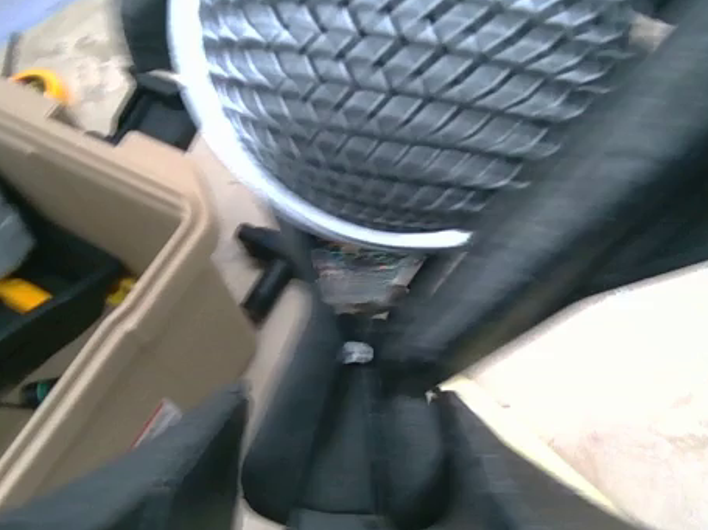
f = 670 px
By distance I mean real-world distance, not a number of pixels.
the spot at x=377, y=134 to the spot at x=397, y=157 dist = 3 millimetres
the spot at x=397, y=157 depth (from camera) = 69 millimetres
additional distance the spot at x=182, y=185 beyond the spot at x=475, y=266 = 257 millimetres
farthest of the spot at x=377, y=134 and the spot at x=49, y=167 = the spot at x=49, y=167
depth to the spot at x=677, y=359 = 419 millimetres
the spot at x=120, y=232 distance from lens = 411 millimetres
